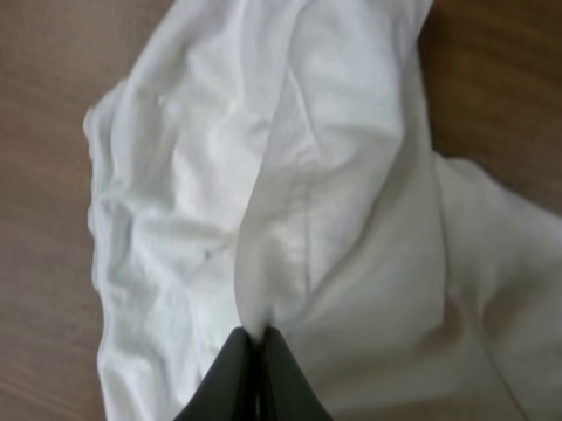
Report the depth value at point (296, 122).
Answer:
About 18.7 cm.
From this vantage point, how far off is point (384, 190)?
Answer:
About 19.1 cm.
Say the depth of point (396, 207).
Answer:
About 19.6 cm.
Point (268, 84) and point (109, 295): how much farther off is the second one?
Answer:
About 3.0 cm.
